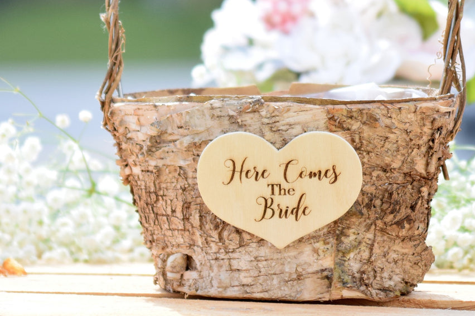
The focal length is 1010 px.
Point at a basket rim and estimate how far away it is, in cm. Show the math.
Pixel: (266, 99)
Edge pixels: (112, 99), (455, 99)
Size in pixels = 455 − 112 = 343 px
True size ≈ 17.4 cm
Depth = focal length × true size / size in pixels = 1010 × 17.4 / 343 = 51.2 cm
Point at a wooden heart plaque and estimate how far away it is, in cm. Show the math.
Pixel: (279, 183)
Edge pixels: (197, 182), (361, 183)
Size in pixels = √((361 − 197)² + (183 − 182)²) = 164 px
True size ≈ 8.1 cm
Depth = focal length × true size / size in pixels = 1010 × 8.1 / 164 = 49.9 cm
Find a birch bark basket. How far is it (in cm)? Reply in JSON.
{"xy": [206, 117], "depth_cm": 49.8}
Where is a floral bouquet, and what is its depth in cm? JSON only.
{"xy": [342, 31], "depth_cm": 65.5}
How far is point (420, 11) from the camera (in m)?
0.675
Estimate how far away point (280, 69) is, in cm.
68.1
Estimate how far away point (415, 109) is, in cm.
49.5
